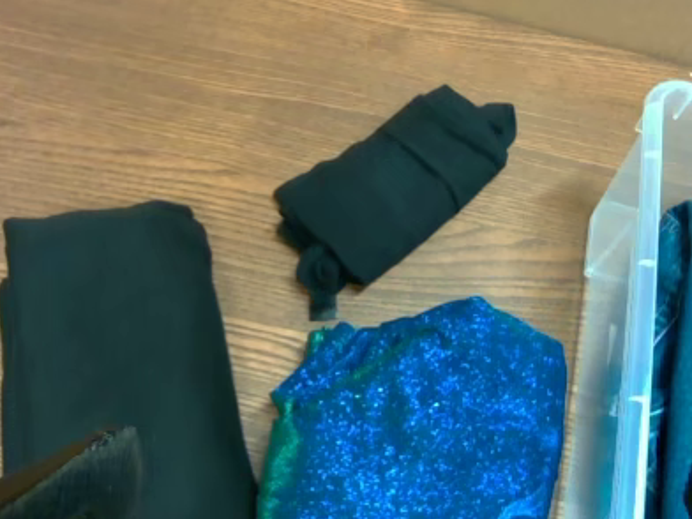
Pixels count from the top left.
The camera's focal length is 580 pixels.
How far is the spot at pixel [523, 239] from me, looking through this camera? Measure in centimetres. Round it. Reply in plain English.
The distance from the camera to the spot at pixel [523, 239] is 46 centimetres.
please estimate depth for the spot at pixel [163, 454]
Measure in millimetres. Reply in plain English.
The camera sees the spot at pixel [163, 454] at a depth of 326 millimetres.
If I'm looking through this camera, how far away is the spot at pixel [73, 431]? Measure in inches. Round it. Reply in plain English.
The spot at pixel [73, 431] is at a depth of 13 inches.
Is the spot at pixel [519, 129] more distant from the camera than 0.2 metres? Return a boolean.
true
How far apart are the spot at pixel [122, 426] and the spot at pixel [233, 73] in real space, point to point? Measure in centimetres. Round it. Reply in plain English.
The spot at pixel [233, 73] lies at a distance from the spot at pixel [122, 426] of about 32 centimetres.
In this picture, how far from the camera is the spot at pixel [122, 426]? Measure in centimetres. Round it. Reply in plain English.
The spot at pixel [122, 426] sits 33 centimetres from the camera.
